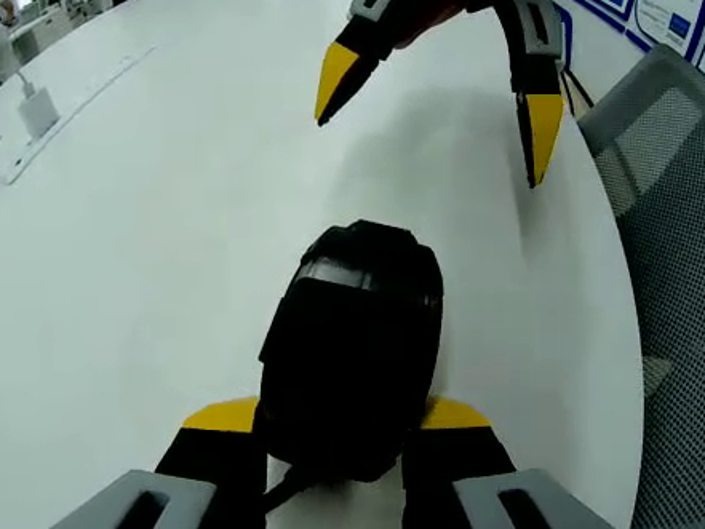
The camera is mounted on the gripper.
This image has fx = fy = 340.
### I'm trying to tell which is farther from the camera, the spot at (157, 189) or the tape measure at pixel (352, 349).
The spot at (157, 189).

### I'm trying to tell which is farther from the camera, the spot at (310, 162) or the spot at (349, 509).
The spot at (310, 162).

### I'm trying to tell which is farther from the camera, the spot at (533, 115) or the spot at (593, 197).
The spot at (593, 197).

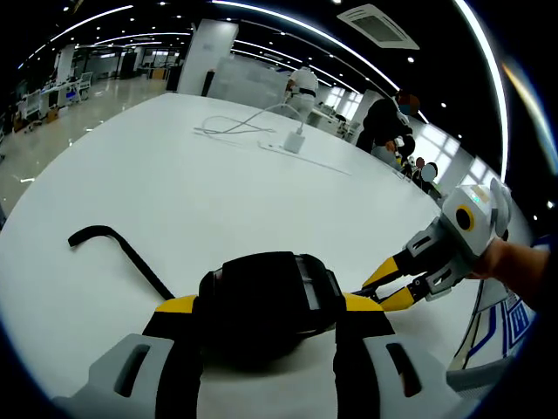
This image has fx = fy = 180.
### I'm trying to tell which is farther from the camera, the spot at (336, 198) or the black strap at pixel (133, 255).
The spot at (336, 198).

### I'm trying to tell which is farther from the camera, the spot at (122, 282) or the spot at (258, 188).
The spot at (258, 188).

### I'm trying to tell which is farther from the camera, the spot at (347, 126) or the spot at (336, 197).
The spot at (347, 126).

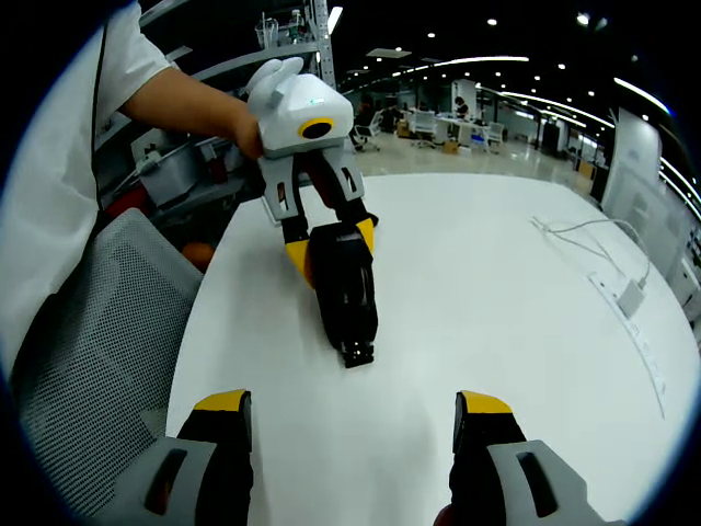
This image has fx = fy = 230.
### I'm trying to tell which is farther from the camera, the spot at (236, 402) or the tape measure at pixel (345, 287).
The tape measure at pixel (345, 287).

### I'm trying to tell which is farther from the camera, the spot at (376, 406) or the spot at (411, 95).
The spot at (411, 95).

### I'm trying to tell which is farther from the camera, the spot at (309, 203) or the spot at (297, 412).
The spot at (309, 203).

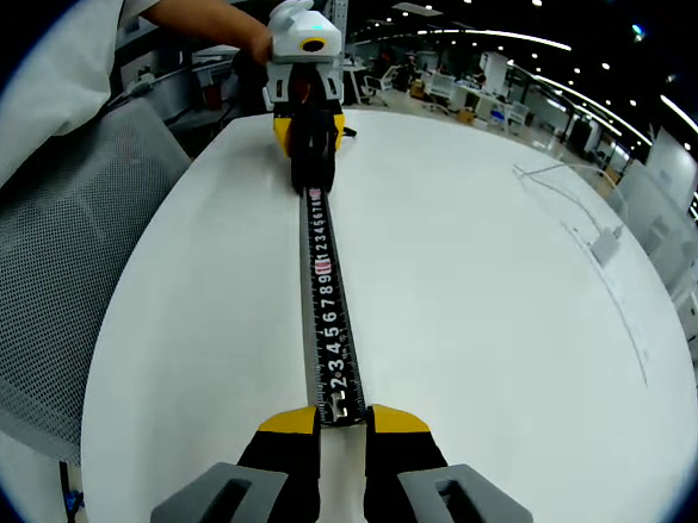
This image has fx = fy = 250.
### I'm trying to tell which is farther from the camera, the case at pixel (312, 156) or the spot at (322, 477).
The case at pixel (312, 156).

### I'm trying to tell which is farther from the camera, the blade at pixel (326, 319) or the spot at (517, 95).
The spot at (517, 95).

### I'm trying to tell which is farther from the camera, the spot at (187, 274) or the spot at (203, 443).
The spot at (187, 274).

